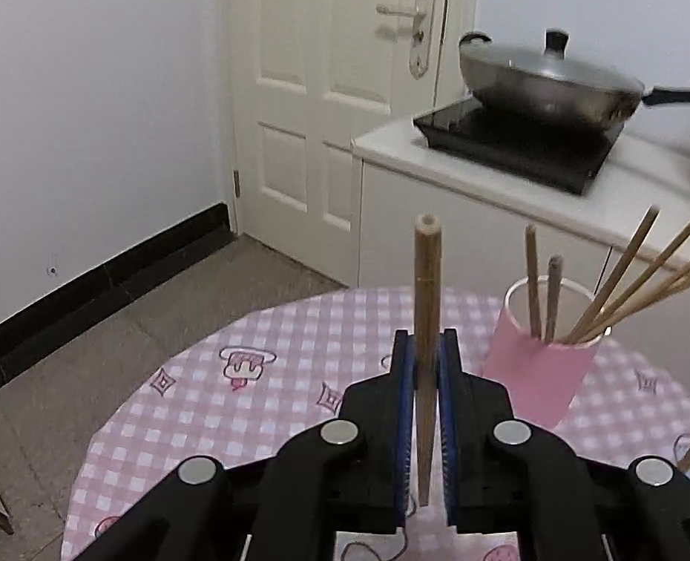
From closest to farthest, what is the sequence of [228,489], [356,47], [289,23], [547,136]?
[228,489] → [547,136] → [356,47] → [289,23]

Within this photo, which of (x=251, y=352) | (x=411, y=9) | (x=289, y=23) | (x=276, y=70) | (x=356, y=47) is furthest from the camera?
(x=276, y=70)

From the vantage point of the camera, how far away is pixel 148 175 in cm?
154.0

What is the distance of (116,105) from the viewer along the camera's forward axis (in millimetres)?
1318

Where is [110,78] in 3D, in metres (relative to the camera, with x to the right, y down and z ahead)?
(-0.793, -0.616, 1.254)

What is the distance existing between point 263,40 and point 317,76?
26.7 centimetres

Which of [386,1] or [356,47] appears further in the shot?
[356,47]

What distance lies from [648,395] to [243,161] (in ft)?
5.235

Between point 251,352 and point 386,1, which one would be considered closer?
point 251,352

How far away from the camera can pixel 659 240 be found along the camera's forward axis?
0.464m

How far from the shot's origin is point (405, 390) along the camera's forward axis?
3.87 inches

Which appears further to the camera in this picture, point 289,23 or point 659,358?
point 289,23

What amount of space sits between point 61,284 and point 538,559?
171.1cm

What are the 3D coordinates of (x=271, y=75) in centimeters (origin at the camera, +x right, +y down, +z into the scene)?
(-26.2, -66.0, 139.3)

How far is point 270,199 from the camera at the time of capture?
1685mm

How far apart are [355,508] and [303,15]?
139.6cm

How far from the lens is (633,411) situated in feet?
1.142

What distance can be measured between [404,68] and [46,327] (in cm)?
145.1

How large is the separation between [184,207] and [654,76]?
1634 mm

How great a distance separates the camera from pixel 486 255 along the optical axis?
61.3 cm

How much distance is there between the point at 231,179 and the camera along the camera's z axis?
1773mm

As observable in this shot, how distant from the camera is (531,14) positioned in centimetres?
80.6

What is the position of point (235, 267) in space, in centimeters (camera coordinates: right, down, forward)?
(-41.9, -4.3, 172.4)
